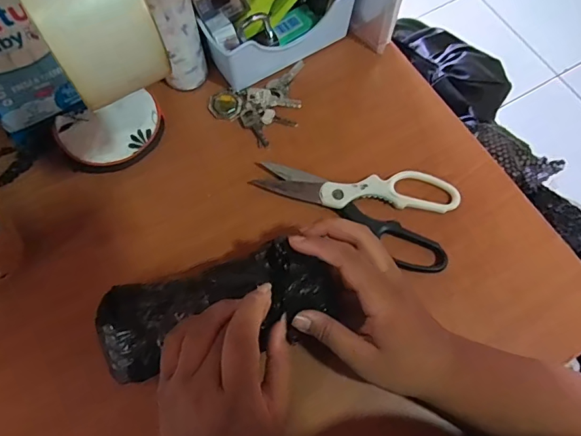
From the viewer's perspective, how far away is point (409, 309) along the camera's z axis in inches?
13.25

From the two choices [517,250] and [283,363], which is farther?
[517,250]

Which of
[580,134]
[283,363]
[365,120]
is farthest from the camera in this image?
[580,134]

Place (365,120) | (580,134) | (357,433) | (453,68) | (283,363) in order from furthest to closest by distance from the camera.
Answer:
(580,134)
(453,68)
(365,120)
(357,433)
(283,363)

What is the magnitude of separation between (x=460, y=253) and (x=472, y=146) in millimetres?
120

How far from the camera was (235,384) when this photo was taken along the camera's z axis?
0.278 metres

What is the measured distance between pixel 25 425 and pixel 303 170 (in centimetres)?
32.4

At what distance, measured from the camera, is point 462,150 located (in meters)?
0.471

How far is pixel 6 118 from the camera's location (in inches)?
17.09

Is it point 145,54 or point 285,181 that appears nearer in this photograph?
point 145,54

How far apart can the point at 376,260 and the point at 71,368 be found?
0.881 feet

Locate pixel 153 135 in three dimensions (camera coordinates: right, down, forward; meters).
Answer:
(-0.139, -0.083, 0.459)

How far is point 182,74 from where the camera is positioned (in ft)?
1.544

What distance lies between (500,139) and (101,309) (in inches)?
29.17

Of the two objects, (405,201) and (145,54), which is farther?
(405,201)

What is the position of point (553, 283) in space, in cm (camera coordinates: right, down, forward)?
(23.9, 5.9, 41.3)

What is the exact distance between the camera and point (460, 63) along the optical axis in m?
0.638

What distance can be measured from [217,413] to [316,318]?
108 millimetres

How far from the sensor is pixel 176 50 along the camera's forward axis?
0.437m

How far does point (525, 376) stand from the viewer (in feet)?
1.117

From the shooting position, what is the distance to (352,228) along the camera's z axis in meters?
0.350

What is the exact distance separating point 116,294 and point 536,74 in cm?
156.5

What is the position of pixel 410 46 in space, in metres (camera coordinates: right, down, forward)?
(0.193, -0.276, 0.730)
